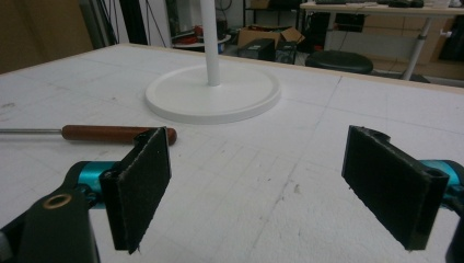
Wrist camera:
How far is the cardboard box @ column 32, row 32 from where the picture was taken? It's about 154.9 centimeters away.
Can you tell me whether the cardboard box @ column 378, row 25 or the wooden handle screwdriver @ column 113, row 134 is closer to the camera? It looks like the wooden handle screwdriver is nearer.
